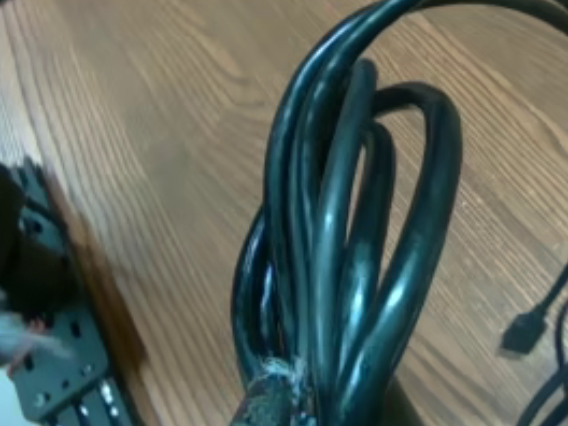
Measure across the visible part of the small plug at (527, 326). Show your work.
Real span ≈ 3.3 cm
Opposite edges: (509, 353), (538, 310)
Span in pixels = √((538 - 509)² + (353 - 310)²) = 52 px
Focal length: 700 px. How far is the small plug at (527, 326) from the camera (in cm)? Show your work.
Depth = focal length · real span / span in pixels = 700 · 3.3 / 52 = 44.4 cm
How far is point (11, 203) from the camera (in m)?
0.46
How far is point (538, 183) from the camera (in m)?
0.51
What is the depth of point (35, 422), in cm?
48.3
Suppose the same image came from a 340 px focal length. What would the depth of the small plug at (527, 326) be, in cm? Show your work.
Depth = focal length · real span / span in pixels = 340 · 3.3 / 52 = 21.6 cm
